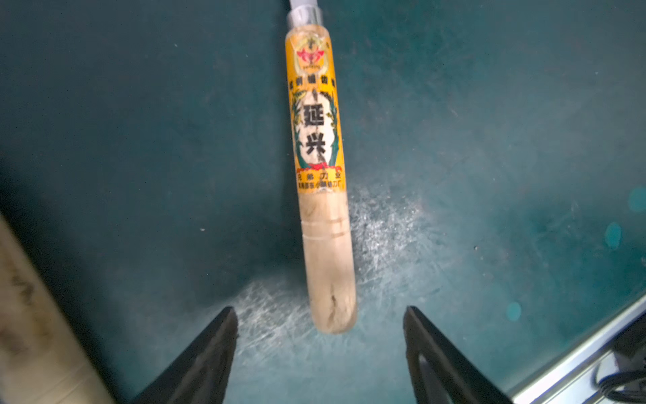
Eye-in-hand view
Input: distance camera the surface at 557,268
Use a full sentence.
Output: From where the picture was taken, the surface at 557,268 is about 5.7 inches away.
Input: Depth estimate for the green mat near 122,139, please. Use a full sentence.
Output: In this image, the depth of the green mat near 122,139 is roughly 4.0 inches.
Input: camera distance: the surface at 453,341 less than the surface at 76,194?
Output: No.
